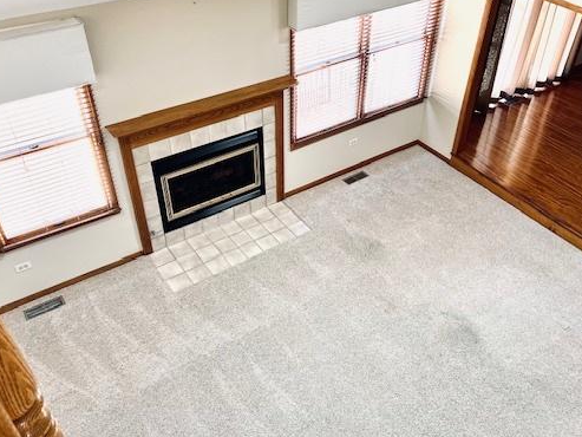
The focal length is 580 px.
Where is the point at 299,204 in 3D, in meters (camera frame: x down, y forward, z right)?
(-0.15, 6.23, 0.09)

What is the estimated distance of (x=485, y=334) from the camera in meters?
4.86

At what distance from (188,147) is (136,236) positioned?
3.29 feet

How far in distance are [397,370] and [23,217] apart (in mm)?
3267

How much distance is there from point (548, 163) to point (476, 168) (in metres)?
0.88

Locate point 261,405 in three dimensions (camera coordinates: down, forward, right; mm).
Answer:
(1404, 4369, -220)

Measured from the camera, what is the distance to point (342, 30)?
5638 mm

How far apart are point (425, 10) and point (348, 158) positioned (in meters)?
1.79

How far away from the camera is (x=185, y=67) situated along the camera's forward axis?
4.84 meters

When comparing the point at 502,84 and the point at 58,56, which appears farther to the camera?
the point at 502,84

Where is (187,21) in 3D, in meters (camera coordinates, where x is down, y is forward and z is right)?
(-1.56, 4.61, -0.83)

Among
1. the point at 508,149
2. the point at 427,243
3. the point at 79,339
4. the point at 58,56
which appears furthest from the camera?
the point at 508,149

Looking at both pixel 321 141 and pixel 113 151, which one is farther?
pixel 321 141

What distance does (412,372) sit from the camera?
15.0 ft

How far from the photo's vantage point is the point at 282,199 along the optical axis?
6284 mm

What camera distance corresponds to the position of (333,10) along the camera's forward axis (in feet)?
16.8

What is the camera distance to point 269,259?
5595 millimetres

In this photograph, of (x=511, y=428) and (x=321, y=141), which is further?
(x=321, y=141)

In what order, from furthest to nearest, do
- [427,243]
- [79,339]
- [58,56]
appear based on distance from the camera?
[427,243]
[79,339]
[58,56]

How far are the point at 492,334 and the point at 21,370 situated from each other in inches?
171

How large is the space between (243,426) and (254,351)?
0.67 metres

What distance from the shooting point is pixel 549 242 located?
5727 millimetres

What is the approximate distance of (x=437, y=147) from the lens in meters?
6.90
